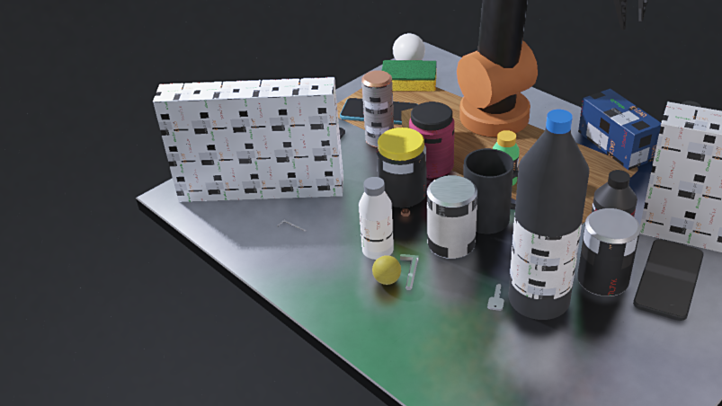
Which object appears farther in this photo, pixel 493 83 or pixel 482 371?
pixel 493 83

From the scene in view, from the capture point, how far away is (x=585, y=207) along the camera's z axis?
4.361ft

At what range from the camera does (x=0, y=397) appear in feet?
6.530

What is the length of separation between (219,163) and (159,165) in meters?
1.418

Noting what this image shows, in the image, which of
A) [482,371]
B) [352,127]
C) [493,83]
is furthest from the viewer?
[352,127]

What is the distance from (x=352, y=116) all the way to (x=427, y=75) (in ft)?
0.587

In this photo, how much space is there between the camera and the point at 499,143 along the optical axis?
1.341m

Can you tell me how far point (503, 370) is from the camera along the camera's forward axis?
1081 mm

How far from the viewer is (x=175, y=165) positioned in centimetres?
135.3

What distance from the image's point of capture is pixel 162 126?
51.35 inches

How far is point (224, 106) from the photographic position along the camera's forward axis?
1.279 meters

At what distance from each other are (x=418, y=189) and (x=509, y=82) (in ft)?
0.898

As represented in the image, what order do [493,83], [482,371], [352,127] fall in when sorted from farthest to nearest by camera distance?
[352,127]
[493,83]
[482,371]

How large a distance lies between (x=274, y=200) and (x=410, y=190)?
235 mm

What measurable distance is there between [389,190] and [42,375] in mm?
1177

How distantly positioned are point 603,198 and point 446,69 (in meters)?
0.600

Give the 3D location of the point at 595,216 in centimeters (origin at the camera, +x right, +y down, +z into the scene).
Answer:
(32.8, 1.9, 114.3)

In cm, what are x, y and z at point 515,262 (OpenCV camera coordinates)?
(21.1, 8.2, 111.7)

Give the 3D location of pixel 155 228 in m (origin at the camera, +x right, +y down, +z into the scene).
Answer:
(-0.609, 0.076, 2.451)

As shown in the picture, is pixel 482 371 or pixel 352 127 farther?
pixel 352 127

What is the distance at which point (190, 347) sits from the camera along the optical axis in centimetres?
207.9

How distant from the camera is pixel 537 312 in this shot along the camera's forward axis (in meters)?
1.138
